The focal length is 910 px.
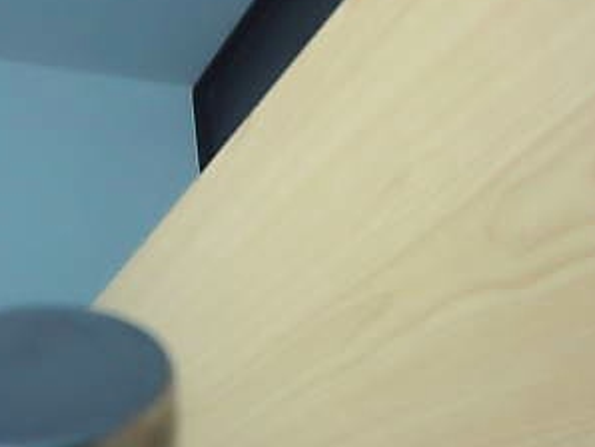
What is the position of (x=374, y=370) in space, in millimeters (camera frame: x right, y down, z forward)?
(41, 79, 511)

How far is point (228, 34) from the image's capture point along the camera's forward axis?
2259 mm

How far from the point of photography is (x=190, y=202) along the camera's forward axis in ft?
2.542

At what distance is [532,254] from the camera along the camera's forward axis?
16.17 inches

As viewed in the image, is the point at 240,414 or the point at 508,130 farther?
the point at 240,414

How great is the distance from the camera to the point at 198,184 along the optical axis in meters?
0.763

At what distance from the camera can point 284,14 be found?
85.12 inches

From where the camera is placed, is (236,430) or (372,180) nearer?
(372,180)

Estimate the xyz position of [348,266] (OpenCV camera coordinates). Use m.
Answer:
(0.029, 0.025, 0.542)

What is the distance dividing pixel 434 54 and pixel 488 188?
0.085 meters

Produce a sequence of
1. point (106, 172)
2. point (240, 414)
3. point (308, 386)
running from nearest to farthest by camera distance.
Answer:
point (308, 386) < point (240, 414) < point (106, 172)

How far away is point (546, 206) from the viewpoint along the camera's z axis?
1.329 ft

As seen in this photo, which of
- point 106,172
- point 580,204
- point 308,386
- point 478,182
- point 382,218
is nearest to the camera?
point 580,204

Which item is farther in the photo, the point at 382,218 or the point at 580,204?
the point at 382,218

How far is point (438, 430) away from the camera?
0.460 metres

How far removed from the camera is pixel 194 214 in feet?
2.519

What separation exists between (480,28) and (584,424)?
18.8 centimetres

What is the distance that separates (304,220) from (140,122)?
1694mm

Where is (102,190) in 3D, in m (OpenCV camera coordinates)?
(-0.448, -0.074, 2.063)

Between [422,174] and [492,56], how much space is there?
7.4 cm

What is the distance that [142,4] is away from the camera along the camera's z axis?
2.033 meters

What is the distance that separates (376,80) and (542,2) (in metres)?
0.131

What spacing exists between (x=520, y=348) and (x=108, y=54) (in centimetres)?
188.1
